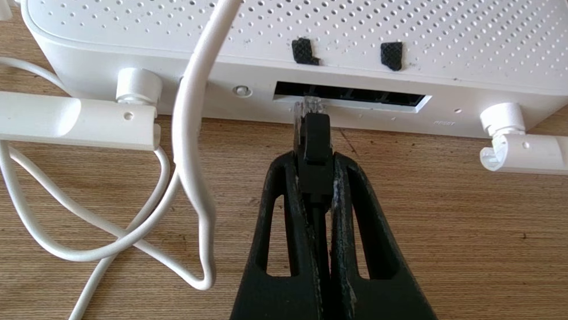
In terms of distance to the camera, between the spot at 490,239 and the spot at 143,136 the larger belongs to the spot at 490,239.
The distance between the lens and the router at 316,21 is 13.6 cm.
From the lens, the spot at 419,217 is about 15.0 cm away.
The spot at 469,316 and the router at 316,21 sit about 12.2 cm from each other.
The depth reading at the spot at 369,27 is 13.9 cm.
